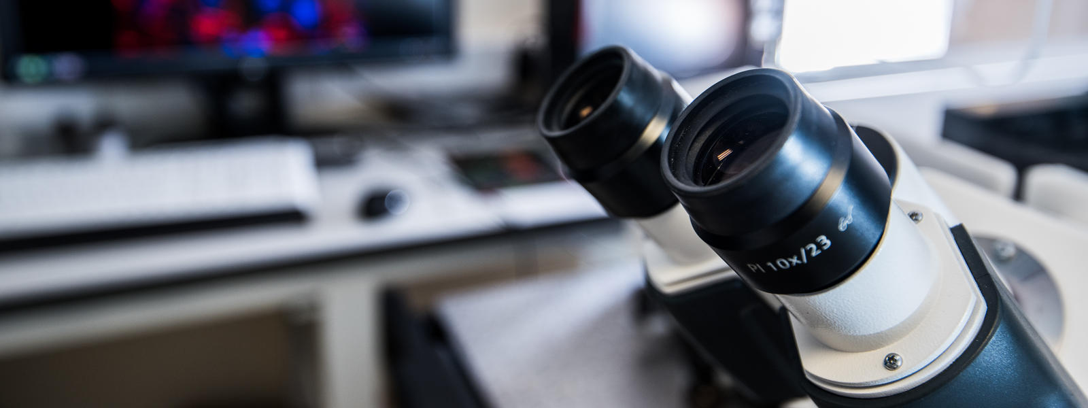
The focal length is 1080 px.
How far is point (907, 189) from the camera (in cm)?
31.8
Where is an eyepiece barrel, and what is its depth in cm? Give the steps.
Position in the image: (777, 182)
Opposite edges: (694, 101), (859, 264)
Size in pixels = sqrt((859 - 694)^2 + (264 - 101)^2) = 232 px
True size: about 5.8 cm
Depth = focal length * true size / size in pixels = 1080 * 5.8 / 232 = 27.0 cm
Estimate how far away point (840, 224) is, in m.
0.266
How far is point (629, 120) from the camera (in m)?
0.328
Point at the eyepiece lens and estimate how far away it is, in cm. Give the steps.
Position in the image: (739, 141)
Opposite edges: (695, 181), (781, 103)
Size in pixels = sqrt((781 - 695)^2 + (181 - 103)^2) = 116 px
True size: about 3.2 cm
Depth = focal length * true size / size in pixels = 1080 * 3.2 / 116 = 29.8 cm
